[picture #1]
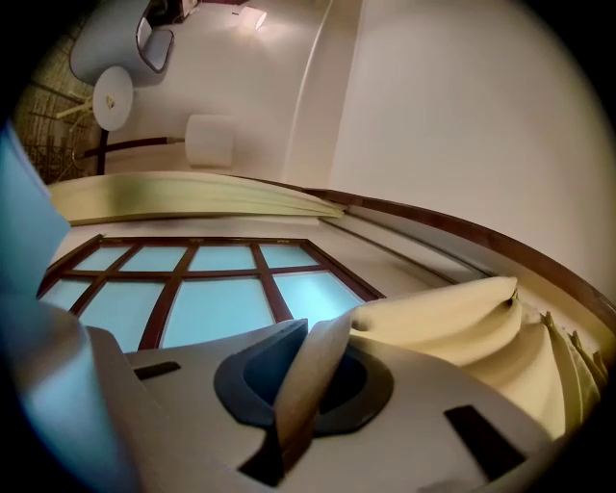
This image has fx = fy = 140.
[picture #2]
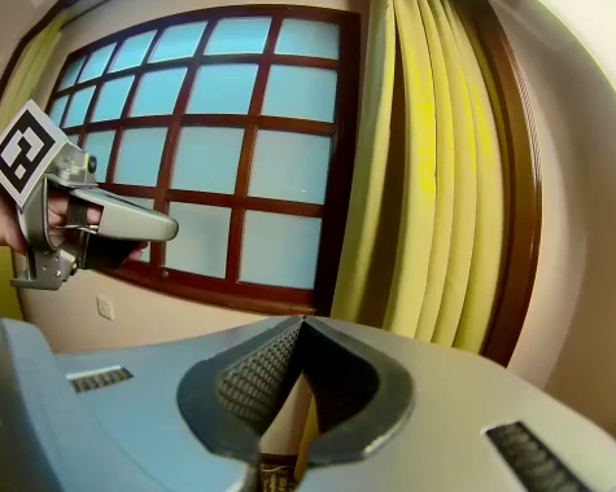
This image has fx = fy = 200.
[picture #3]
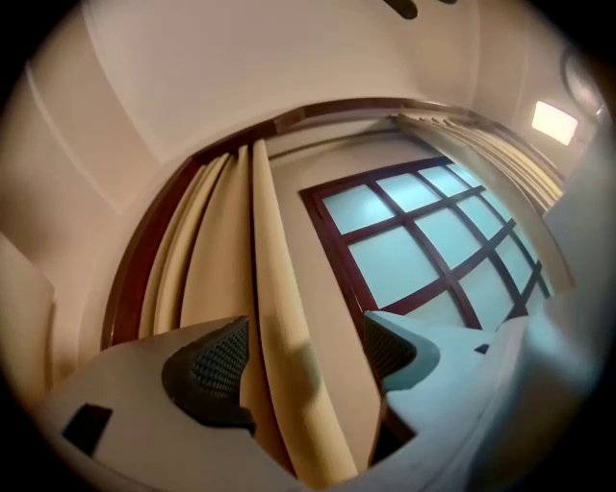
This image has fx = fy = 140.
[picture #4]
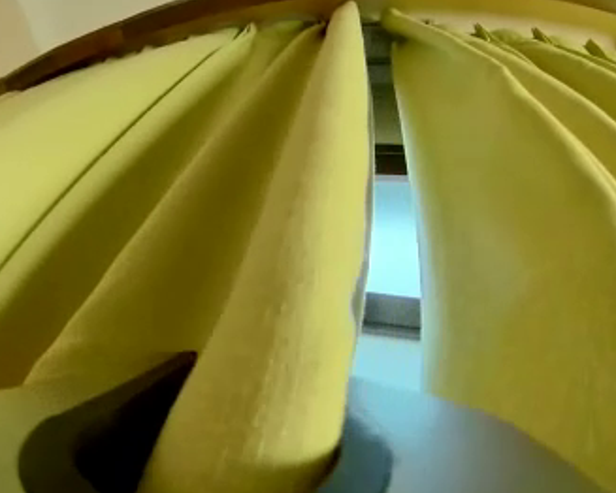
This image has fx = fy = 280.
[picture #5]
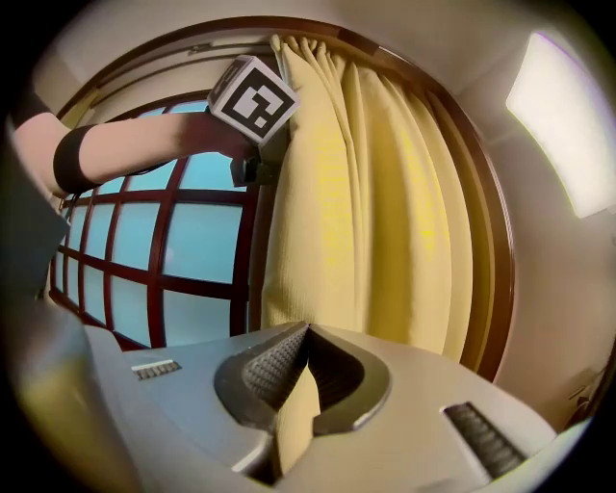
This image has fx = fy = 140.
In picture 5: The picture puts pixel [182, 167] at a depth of 343 millimeters.
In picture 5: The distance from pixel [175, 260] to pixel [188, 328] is 195 millimeters.
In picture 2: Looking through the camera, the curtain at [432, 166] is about 339 millimeters away.
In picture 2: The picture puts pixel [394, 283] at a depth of 370 millimeters.
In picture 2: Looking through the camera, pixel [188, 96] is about 481 millimeters away.
